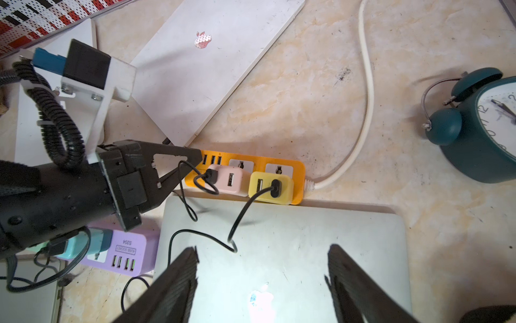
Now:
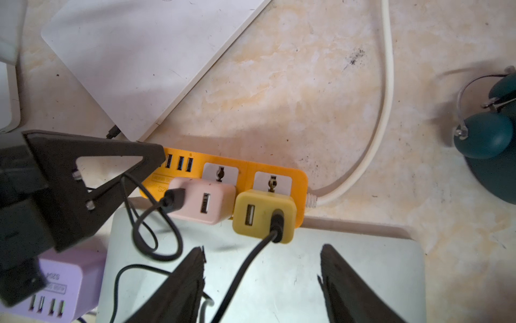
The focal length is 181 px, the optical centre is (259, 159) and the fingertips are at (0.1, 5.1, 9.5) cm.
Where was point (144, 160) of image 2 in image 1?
[188, 160]
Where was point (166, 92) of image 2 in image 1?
[202, 112]
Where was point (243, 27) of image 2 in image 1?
[256, 61]
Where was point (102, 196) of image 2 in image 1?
[165, 180]
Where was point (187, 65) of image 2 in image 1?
[217, 91]
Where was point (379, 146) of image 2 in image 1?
[365, 140]
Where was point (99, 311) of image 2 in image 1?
[155, 272]
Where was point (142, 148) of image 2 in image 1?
[187, 150]
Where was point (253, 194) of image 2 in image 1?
[261, 173]
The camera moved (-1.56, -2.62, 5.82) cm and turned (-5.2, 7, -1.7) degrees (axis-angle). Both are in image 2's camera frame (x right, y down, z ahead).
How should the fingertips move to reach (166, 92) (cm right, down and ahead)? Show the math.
Match in image 1: (202, 112)
Lens distortion: small
With the camera's turn undone = (202, 112) rotated by (5.2, -7, 1.7) degrees = (176, 89)
Disparity in x = 176 - 166 = 10 px
Pixels from centre = 176 - 259 = -83 px
Depth = (focal length * move right - pixels from centre * move ahead) / disparity = (181 * (-1.56) - (-83) * 5.82) / 10 = (-282.36 - (-483.06)) / 10 = 200.7 / 10 = 20.1 cm
Right of the camera ≈ -10.4 cm
Down from the camera ≈ -6.9 cm
From the fingertips = (right, down, depth) - fingertips = (-10.4, -6.9, 20.1) - (0.1, 5.1, 9.5) = (-10.5, -12.0, 10.6) cm
Would closing now pinch that exact spot? no
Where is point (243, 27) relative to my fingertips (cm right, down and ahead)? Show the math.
Match in image 1: (256, 61)
Lens distortion: small, but non-square pixels can throw off triangulation
Depth by eye ≈ 21.3 cm
Right of the camera ≈ -1.9 cm
Down from the camera ≈ -14.5 cm
From the fingertips = (right, down, depth) - fingertips = (-1.9, -14.5, 21.3) - (0.1, 5.1, 9.5) = (-2.0, -19.6, 11.8) cm
Would closing now pinch that exact spot? no
